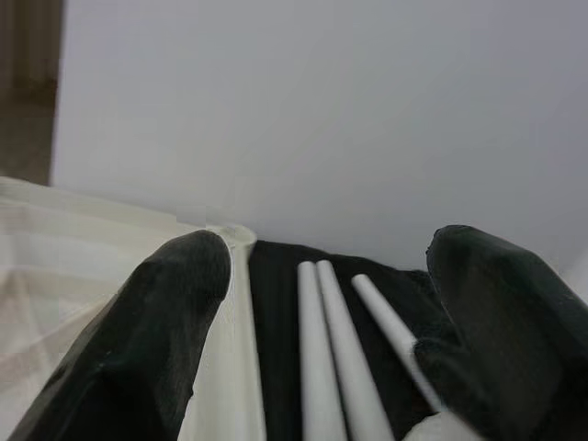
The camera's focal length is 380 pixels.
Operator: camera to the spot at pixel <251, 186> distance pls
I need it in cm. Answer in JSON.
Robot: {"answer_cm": 54}
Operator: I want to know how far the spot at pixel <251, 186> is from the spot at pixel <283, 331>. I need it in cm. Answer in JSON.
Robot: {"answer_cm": 21}
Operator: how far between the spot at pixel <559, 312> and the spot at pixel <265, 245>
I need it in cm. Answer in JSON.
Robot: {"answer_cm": 54}
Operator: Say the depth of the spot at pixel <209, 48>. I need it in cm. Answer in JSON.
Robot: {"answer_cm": 44}
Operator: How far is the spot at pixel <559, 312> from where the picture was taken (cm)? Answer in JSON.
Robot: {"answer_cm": 6}
